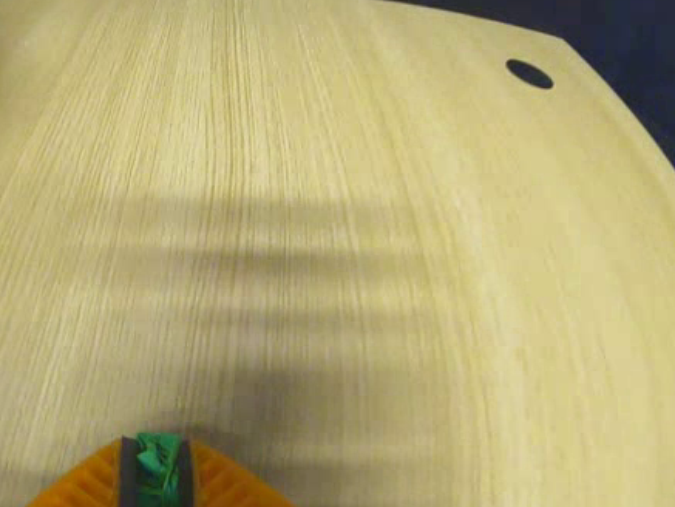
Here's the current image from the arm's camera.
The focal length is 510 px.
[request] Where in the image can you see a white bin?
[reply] Not in frame.
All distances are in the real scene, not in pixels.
[request] Based on this photo, what's the distance between the spot at column 508, row 418 and the spot at column 56, row 401?
[reply] Roughly 0.186 m.
[request] Work out how far the green crumpled paper is from the camera's viewpoint.
[reply] Roughly 0.122 m.
[request] I'm wondering how far the spot at column 402, row 30 is from the spot at column 96, row 388.
[reply] Roughly 0.385 m.
[request] depth from camera for the wooden table at column 322, row 220
[reply] Roughly 0.234 m.
